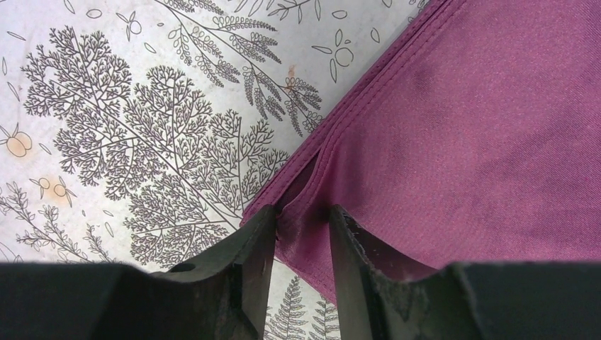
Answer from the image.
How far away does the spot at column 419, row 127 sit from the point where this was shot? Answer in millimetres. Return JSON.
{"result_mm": 140}
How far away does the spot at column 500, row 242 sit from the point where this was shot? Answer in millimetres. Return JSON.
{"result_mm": 152}
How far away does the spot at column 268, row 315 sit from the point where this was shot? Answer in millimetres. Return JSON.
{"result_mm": 175}
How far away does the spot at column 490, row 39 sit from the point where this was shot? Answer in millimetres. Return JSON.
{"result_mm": 129}
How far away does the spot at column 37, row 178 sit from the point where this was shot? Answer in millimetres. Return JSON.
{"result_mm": 164}
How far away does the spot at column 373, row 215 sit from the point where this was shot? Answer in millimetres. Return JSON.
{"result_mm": 152}
